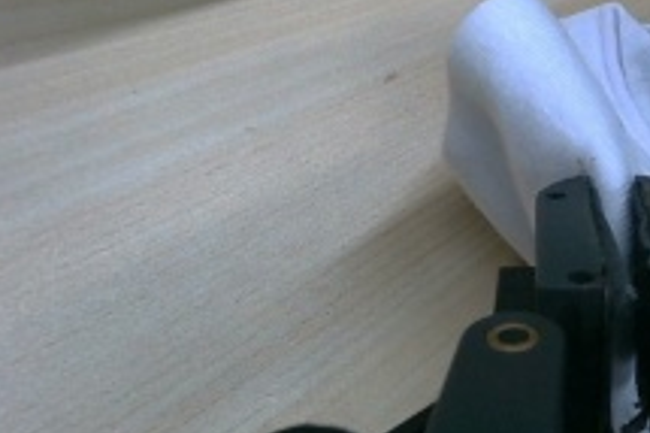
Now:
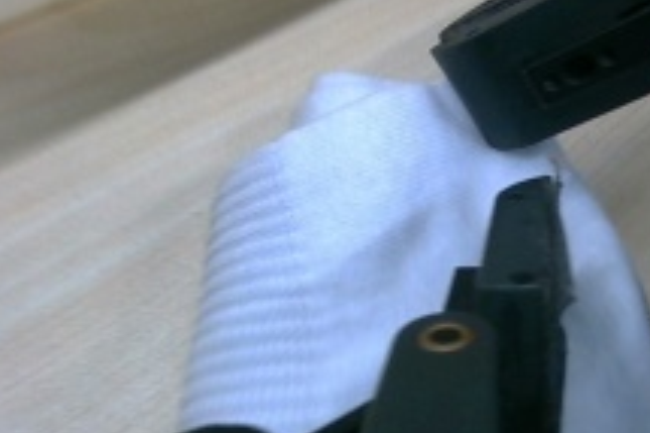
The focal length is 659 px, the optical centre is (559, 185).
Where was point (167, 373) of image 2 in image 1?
[219, 274]
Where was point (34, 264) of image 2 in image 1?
[93, 151]
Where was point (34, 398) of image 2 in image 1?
[92, 278]
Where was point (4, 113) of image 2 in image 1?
out of view
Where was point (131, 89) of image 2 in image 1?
out of view
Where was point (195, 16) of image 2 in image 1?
out of view
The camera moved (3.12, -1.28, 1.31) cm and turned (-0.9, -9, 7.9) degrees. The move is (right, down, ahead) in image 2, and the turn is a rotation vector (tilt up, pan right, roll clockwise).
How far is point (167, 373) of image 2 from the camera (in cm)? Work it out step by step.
Same point in image 1: (219, 274)
Lens distortion: small
With the camera's turn undone = (219, 274) rotated by (0.9, 9, -7.9) degrees = (355, 294)
Disparity in x = 355 - 167 = 188 px
Pixels from centre = 355 - 559 = -204 px
Depth = (focal length * move right - pixels from centre * move ahead) / disparity = (659 * 3.12 - (-204) * 1.31) / 188 = (2056.08 - (-267.24)) / 188 = 2323.32 / 188 = 12.4 cm
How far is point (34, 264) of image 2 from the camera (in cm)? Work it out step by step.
Same point in image 1: (93, 151)
Lens distortion: too large to triangulate
Depth by eye ~ 12.4 cm
